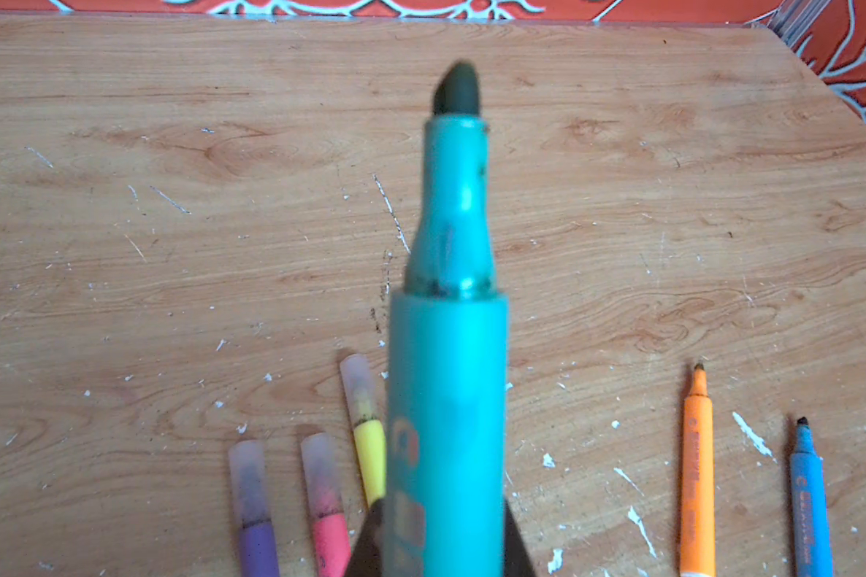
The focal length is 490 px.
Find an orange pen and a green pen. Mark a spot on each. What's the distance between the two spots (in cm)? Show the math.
Orange pen: at (695, 527), depth ≈ 25.8 cm
Green pen: at (451, 265), depth ≈ 5.8 cm
Offset across the image ≈ 19.4 cm
Depth offset = 25.8 - 5.8 = 20.0 cm
Total distance = sqrt(offset across the image^2 + depth offset^2) = sqrt(19.4^2 + 20.0^2) = 27.9 cm
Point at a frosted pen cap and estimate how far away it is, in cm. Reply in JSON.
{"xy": [247, 454], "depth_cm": 24.0}
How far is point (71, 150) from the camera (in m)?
0.33
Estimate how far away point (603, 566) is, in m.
0.25
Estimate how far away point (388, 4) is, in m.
0.51
